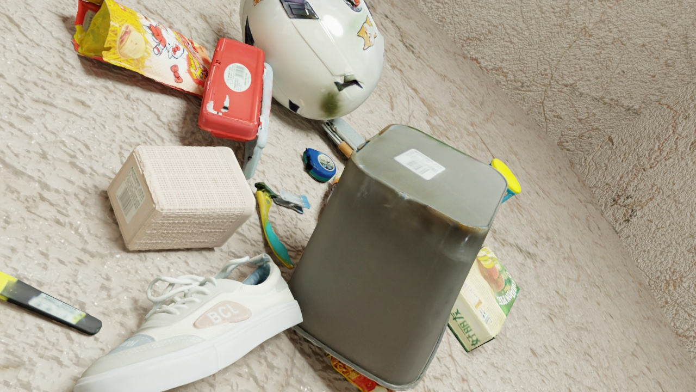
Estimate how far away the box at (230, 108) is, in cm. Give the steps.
Endpoints: (264, 55), (244, 174)
Actual span ≈ 17.2 cm
Apparent span = √((264 - 244)² + (174 - 55)²) = 121 px
Focal length ≈ 500 px
Distance = focal length · actual span / apparent span = 500 · 17.2 / 121 = 71.1 cm
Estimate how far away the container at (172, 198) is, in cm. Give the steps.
Endpoints: (107, 196), (254, 197)
Actual span ≈ 15.3 cm
Apparent span = √((254 - 107)² + (197 - 196)²) = 147 px
Distance = focal length · actual span / apparent span = 500 · 15.3 / 147 = 52.0 cm
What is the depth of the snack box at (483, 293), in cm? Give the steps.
Endpoints: (502, 265), (463, 347)
Actual span ≈ 16.8 cm
Apparent span = √((502 - 463)² + (347 - 265)²) = 91 px
Distance = focal length · actual span / apparent span = 500 · 16.8 / 91 = 92.3 cm
